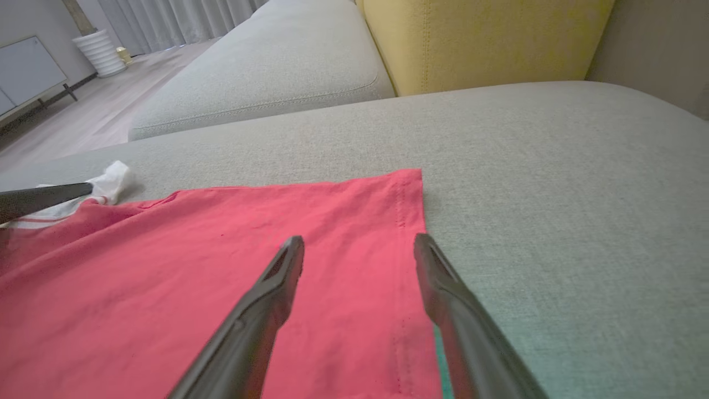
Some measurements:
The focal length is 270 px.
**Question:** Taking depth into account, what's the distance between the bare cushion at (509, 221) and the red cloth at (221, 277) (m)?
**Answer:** approx. 0.184 metres

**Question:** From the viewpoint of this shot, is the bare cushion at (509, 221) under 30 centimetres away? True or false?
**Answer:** true

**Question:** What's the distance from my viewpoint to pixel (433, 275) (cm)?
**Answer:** approx. 8.7 centimetres

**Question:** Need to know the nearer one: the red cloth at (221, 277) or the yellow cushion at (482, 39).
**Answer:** the red cloth

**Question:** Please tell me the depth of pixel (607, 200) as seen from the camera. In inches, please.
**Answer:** approx. 7.0 inches

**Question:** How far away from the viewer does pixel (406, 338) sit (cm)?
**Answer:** approx. 12.2 centimetres

